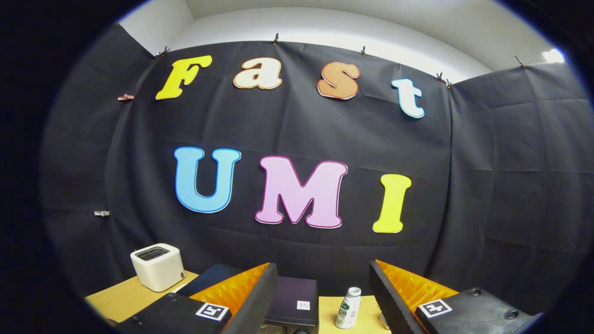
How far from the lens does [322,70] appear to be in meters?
0.897

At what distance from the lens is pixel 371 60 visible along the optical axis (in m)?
0.931

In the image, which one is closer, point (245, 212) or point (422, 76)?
point (245, 212)

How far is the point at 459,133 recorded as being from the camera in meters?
0.829

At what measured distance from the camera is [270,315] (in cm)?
28.2

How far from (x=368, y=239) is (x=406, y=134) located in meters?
0.624

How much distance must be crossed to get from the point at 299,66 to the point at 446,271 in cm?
147.7

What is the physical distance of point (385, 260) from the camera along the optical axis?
0.758 meters

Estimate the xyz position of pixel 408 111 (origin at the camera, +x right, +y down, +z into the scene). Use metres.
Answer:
(0.573, -0.357, 0.882)

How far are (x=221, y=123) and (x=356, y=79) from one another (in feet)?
2.332

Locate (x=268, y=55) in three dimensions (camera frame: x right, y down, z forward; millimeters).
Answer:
(-183, -705, 910)

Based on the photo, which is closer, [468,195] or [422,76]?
[468,195]

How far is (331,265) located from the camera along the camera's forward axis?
2.457 ft

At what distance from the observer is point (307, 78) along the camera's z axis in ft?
2.909

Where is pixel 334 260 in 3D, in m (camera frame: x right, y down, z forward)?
(0.151, 0.468, 0.754)

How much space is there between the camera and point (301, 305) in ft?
1.086

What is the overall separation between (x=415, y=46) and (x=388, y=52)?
34.9 cm

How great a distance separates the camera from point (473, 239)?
0.606 metres

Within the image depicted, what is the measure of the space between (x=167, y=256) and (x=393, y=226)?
0.975m

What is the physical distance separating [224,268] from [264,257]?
0.264m
